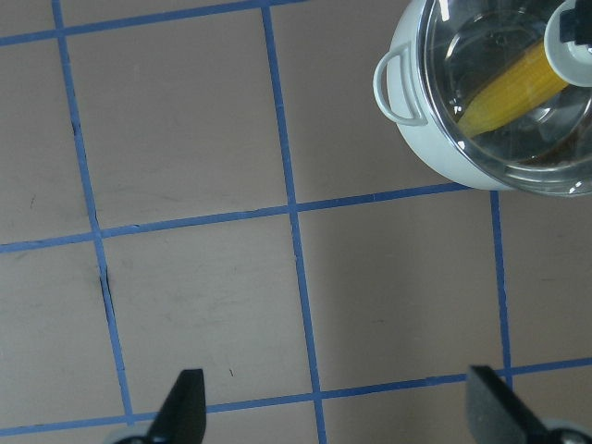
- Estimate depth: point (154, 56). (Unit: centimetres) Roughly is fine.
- 50 cm.
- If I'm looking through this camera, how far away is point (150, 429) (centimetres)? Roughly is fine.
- Its depth is about 11 cm.
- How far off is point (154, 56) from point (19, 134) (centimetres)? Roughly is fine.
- The distance is about 19 cm.
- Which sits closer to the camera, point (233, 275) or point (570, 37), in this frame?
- Point (570, 37).
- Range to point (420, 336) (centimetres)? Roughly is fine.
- Around 53 cm.
